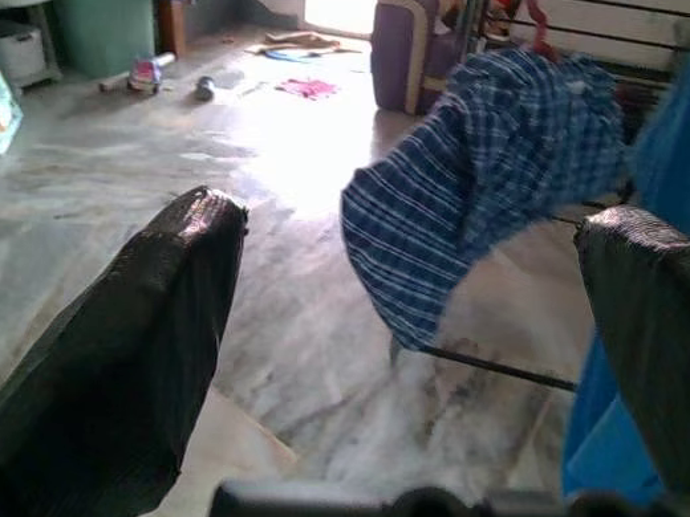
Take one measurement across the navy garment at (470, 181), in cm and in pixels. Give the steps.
True size ≈ 32.9 cm
Opposite edges: (359, 277), (602, 70)
Apparent size = √((602 - 359)² + (277 - 70)²) = 319 px
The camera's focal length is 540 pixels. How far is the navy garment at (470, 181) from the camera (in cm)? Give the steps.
Distance = focal length · true size / apparent size = 540 · 32.9 / 319 = 55.7 cm
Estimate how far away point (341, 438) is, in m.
0.94
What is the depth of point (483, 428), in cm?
98.9
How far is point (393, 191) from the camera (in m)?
0.53
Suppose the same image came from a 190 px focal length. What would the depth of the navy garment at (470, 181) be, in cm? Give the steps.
Distance = focal length · true size / apparent size = 190 · 32.9 / 319 = 19.6 cm
